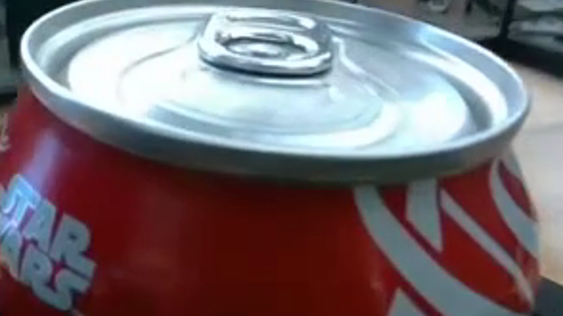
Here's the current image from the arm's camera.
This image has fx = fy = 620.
From the viewpoint of this shot, is the can @ (x=261, y=213) under 30 mm away?
[A] Yes [B] No
[B]
Give me the direct distance from the spot at pixel (x=487, y=169) to the can @ (x=261, y=213).
[A] 10 mm [B] 28 mm [C] 6 mm [D] 17 mm
[B]
Taking depth into account, what's the distance between the spot at pixel (x=56, y=293) and the spot at pixel (x=562, y=230)?
[A] 328 mm [B] 676 mm [C] 1396 mm [D] 2881 mm
[A]
What's the depth to the spot at pixel (x=41, y=288)?
[A] 38 mm [B] 63 mm
[B]
Which is more close to camera, the spot at pixel (x=39, y=0) or the spot at pixel (x=366, y=98)?
[A] the spot at pixel (x=366, y=98) [B] the spot at pixel (x=39, y=0)
[A]
What's the range from the camera to the spot at pixel (x=23, y=188)?
[A] 66 mm [B] 244 mm [C] 127 mm
[A]
In this image, is the spot at pixel (x=56, y=293) over 30 mm away from the camera?
[A] Yes [B] No
[A]
